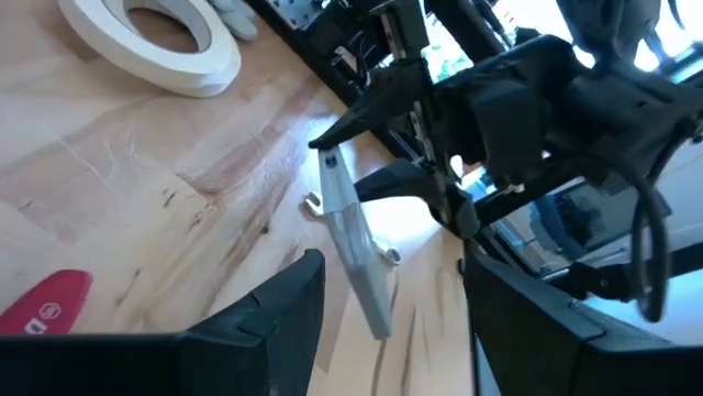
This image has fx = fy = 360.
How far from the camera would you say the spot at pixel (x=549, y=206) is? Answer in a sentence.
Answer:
The range from the camera to the spot at pixel (x=549, y=206) is 2354 mm.
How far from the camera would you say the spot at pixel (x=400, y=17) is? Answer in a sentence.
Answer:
The range from the camera to the spot at pixel (x=400, y=17) is 215 mm.
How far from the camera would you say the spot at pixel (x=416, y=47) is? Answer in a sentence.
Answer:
The range from the camera to the spot at pixel (x=416, y=47) is 227 mm.
